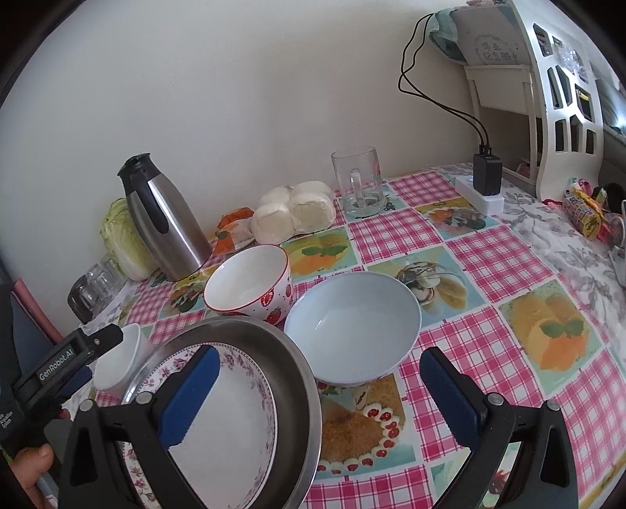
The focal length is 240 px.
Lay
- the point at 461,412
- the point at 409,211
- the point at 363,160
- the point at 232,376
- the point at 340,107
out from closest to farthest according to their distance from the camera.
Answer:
the point at 461,412 < the point at 232,376 < the point at 363,160 < the point at 409,211 < the point at 340,107

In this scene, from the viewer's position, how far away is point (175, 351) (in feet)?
0.742

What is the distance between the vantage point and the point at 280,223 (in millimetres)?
395

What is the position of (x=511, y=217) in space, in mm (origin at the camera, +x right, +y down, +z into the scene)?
(328, -99, 298)

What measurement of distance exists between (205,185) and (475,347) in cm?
63.3

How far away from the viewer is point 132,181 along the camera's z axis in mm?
296

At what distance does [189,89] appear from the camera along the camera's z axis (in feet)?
1.238

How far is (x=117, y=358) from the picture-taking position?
26.0 cm

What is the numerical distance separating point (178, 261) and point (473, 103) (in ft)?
2.701

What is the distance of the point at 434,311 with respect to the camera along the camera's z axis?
0.231m

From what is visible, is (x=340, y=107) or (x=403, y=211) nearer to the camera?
(x=403, y=211)

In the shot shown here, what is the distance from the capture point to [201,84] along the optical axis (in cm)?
37.7

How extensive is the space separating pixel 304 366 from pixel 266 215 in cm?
28.6

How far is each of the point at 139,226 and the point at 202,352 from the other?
0.438 metres

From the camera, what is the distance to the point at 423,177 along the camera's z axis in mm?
467

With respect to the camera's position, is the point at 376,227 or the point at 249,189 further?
the point at 249,189

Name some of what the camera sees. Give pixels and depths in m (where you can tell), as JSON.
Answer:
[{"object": "floral plate", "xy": [234, 410], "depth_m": 0.180}, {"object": "power strip", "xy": [486, 205], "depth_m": 0.312}, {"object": "strawberry bowl", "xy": [250, 282], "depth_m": 0.320}, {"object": "pale blue bowl", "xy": [352, 325], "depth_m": 0.221}, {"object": "white rack", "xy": [555, 98]}, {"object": "steel dish", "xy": [250, 329], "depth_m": 0.212}]

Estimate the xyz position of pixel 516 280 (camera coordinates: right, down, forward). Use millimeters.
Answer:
(240, 5, 216)
